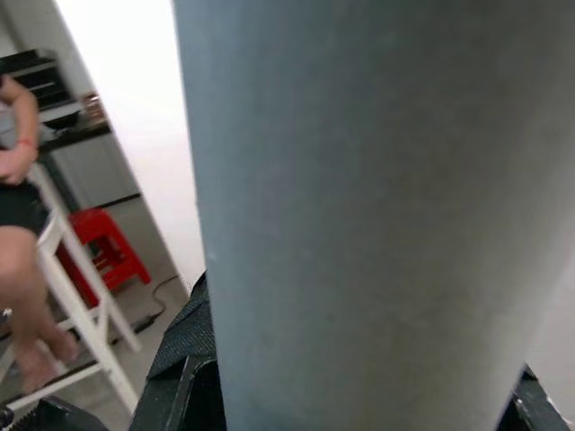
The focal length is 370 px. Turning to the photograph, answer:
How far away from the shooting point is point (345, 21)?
0.037m

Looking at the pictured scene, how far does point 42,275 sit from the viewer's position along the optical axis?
3.032ft

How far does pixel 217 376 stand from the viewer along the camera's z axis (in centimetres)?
6.5

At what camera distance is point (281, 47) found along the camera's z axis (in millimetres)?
39

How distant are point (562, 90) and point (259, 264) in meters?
0.042

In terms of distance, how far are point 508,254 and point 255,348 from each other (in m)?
0.039

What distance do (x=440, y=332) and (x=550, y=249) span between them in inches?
0.70

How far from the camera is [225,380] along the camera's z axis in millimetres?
61

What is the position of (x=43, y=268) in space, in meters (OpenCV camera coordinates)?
(-0.629, 0.153, 0.920)

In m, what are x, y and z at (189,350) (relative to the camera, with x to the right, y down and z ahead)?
(-0.018, 0.026, 0.067)

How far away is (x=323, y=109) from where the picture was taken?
0.040 m

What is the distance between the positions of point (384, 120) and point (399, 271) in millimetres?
19

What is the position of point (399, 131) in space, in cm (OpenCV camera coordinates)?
(1.2, -0.9, 3.9)

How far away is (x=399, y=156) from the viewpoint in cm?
4.0

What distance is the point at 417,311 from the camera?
48mm

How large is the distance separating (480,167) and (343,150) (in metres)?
0.016

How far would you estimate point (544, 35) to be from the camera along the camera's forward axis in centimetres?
3.7
